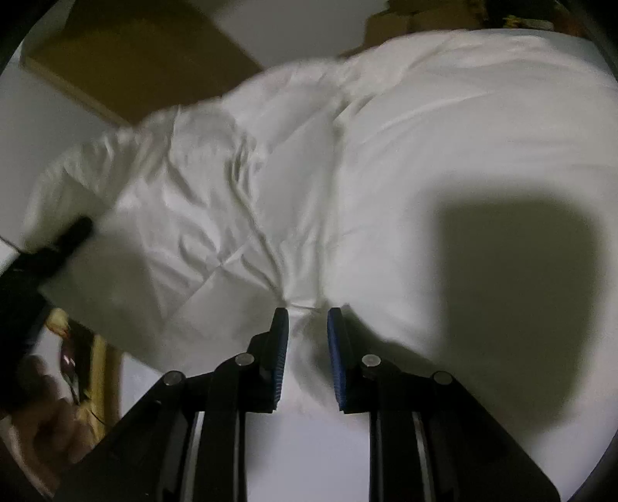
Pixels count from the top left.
The spot at pixel (128, 111) or the spot at pixel (187, 93): which one is nearer the camera? Tell me briefly.
The closer one is the spot at pixel (128, 111).

Distance from the spot at pixel (187, 93) to the spot at pixel (179, 106)? Tell me briefly.
Approximately 10.8 cm.

Is it more than 30 cm from the camera to the spot at pixel (177, 76)? True or false?
True.

i need the depth for the spot at pixel (179, 106)
Tell me briefly.
Estimated at 75.5 cm.

Please tell me the depth of the spot at pixel (217, 79) as seen from the camera. Tell me briefly.
The depth is 94.4 cm.

Can you tell how far the spot at pixel (185, 86) is from the camera? Tell me briefly.
I'd say 77.8 cm.

